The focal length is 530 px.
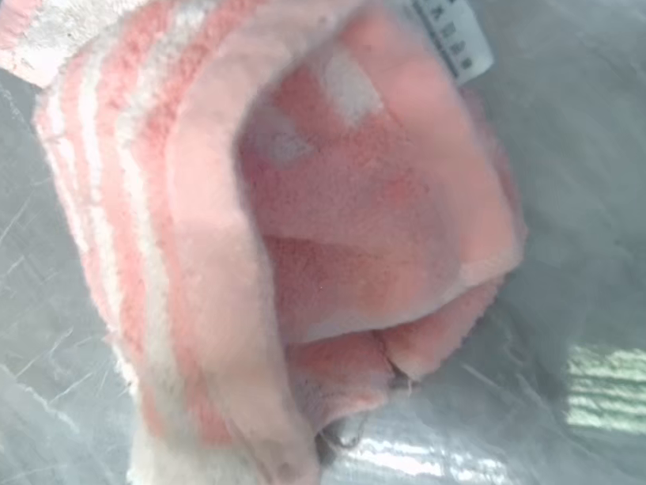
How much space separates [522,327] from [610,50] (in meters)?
0.073

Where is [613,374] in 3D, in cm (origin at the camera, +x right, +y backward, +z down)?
(7.8, -15.4, 3.3)

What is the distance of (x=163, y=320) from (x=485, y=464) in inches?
4.29

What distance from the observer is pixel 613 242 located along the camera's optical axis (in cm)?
15.3

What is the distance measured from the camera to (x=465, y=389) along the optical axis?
0.533 feet

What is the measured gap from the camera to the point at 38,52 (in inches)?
6.98

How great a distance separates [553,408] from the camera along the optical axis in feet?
0.520

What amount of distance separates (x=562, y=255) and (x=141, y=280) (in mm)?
114

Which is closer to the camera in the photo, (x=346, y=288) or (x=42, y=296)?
(x=346, y=288)

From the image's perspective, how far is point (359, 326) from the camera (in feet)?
0.407

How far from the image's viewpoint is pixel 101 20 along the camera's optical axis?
16.0 cm

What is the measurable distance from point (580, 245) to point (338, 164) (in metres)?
0.081

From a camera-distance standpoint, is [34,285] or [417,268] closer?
[417,268]

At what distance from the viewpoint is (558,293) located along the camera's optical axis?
0.513 feet

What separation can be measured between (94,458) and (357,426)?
0.100m

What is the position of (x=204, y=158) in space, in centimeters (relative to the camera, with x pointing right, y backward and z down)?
(-2.0, -8.7, -1.3)

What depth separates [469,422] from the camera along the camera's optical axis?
6.40 inches

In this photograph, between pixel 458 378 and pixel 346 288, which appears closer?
pixel 346 288

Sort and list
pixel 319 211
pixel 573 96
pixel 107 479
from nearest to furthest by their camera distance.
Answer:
pixel 319 211, pixel 573 96, pixel 107 479

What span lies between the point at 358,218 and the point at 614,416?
0.314ft

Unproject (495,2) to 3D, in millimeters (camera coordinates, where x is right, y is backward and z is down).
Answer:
(47, -154, -62)

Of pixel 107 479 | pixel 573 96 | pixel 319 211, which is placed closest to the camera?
pixel 319 211

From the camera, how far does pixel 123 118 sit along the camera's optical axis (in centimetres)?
9.5
